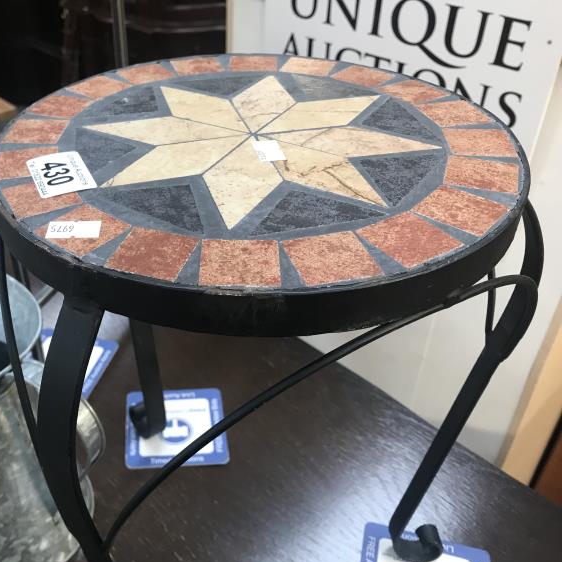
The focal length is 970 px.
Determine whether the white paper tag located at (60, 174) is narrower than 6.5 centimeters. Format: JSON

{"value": true}

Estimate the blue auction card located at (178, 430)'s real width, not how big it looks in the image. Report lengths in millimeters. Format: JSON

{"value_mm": 84}

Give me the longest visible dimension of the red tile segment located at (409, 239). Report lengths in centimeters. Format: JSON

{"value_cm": 5.0}

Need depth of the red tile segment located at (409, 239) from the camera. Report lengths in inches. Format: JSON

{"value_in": 19.2}

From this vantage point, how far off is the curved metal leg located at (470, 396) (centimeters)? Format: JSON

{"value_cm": 60.4}

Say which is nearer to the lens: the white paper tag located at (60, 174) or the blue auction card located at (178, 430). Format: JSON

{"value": "white paper tag"}

